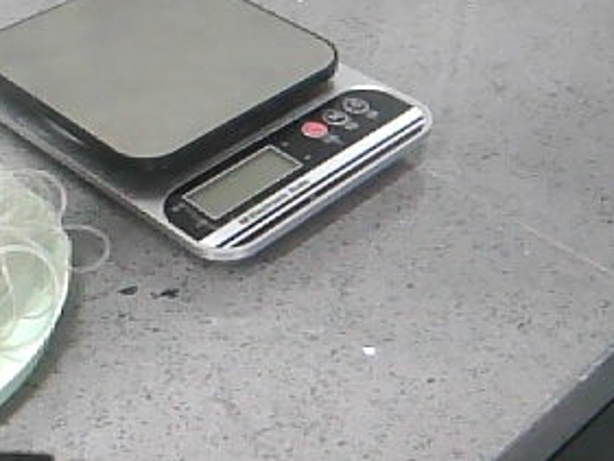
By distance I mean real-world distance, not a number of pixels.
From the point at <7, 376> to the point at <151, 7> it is 24.1 cm.
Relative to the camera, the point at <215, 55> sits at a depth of 52.3 cm.
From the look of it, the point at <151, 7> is 55.8 cm from the camera.
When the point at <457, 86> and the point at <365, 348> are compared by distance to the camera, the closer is the point at <365, 348>.
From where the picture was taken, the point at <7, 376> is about 38.8 cm away.
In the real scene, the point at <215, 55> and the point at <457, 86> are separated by 13.3 cm, point to point.
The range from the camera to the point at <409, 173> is 51.1 cm.
